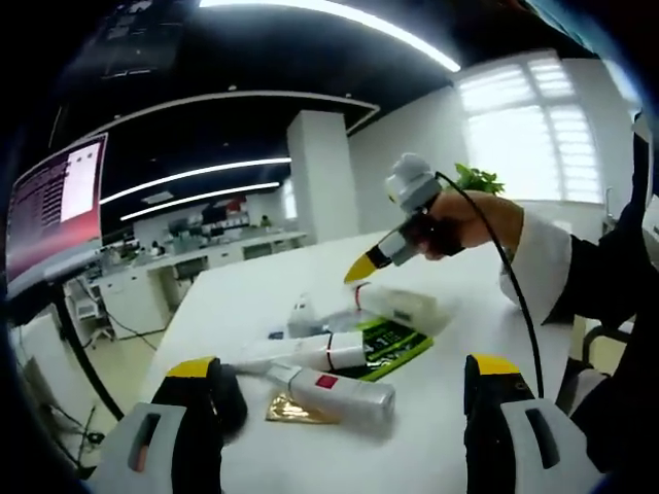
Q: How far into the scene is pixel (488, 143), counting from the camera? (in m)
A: 1.875 meters, roughly.
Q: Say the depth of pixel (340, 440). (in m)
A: 0.120 meters from the camera.
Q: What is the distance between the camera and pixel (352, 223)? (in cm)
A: It's about 330.0 centimeters away.
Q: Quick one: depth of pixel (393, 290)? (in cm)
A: About 30.3 centimeters from the camera.
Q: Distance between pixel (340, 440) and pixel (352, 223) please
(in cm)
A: Close to 325.9 centimeters.
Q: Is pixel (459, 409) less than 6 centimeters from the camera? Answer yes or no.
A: no
